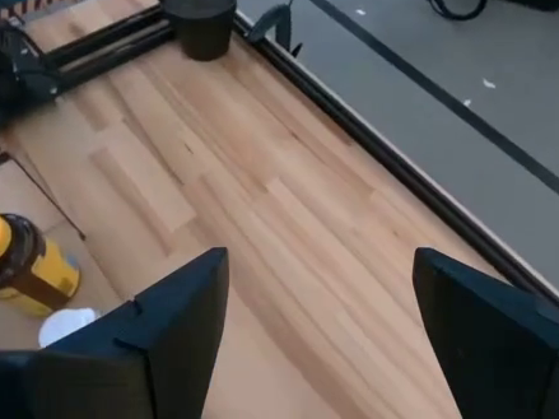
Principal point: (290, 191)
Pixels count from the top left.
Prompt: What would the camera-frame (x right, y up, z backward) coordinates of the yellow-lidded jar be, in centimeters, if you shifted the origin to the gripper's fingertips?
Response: (-24.5, -4.5, -24.8)

